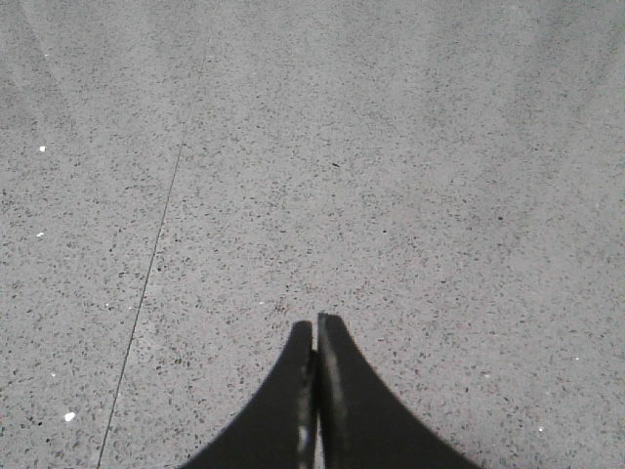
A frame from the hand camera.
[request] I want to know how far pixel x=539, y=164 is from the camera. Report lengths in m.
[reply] 0.381 m
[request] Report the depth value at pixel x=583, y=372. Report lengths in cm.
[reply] 26.9 cm
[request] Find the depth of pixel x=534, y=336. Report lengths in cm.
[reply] 28.3 cm
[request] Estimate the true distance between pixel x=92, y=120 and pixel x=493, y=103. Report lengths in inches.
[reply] 13.8 in
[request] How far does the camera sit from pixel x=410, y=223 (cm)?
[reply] 33.9 cm
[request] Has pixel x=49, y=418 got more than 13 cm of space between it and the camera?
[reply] yes
